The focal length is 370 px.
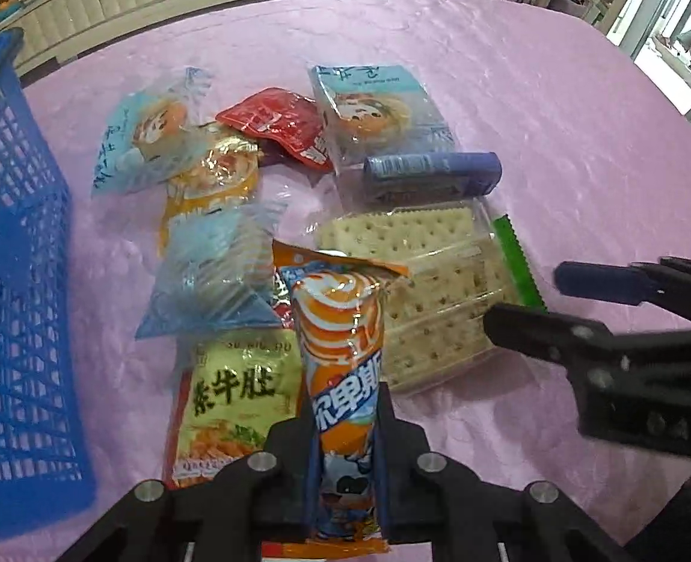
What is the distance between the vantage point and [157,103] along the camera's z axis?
0.200 metres

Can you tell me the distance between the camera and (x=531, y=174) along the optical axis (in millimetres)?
232

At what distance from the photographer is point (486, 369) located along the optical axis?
173 mm

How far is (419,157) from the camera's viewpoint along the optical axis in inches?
7.54

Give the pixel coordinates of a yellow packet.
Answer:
[229, 407]

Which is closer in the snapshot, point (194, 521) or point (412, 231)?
point (194, 521)

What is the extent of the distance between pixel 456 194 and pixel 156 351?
7.25 inches

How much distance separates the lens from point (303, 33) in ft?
0.986

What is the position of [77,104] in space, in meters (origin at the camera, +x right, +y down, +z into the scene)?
(-0.259, -0.174, 0.256)

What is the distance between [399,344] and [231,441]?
0.078 metres

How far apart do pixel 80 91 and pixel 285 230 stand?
29.8 centimetres

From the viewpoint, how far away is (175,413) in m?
0.147

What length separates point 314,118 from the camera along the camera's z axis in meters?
0.222

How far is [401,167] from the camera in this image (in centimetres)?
19.0

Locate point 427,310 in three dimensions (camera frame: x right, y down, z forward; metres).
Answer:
(0.035, 0.013, 0.153)

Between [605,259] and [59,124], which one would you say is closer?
[605,259]

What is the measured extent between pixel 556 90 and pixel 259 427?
38.3 centimetres

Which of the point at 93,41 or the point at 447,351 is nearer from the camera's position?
the point at 447,351

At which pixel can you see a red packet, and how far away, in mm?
[278,131], 216 mm
